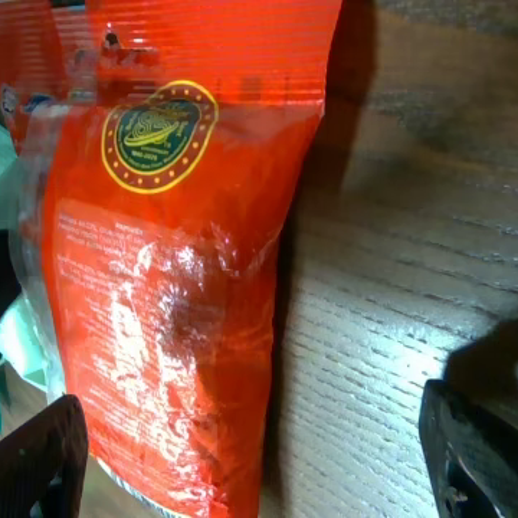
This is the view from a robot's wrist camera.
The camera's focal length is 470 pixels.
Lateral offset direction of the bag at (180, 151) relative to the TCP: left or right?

Left

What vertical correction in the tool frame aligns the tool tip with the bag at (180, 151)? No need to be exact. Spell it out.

Five centimetres up

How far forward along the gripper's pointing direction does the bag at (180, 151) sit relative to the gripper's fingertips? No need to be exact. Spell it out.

Three centimetres

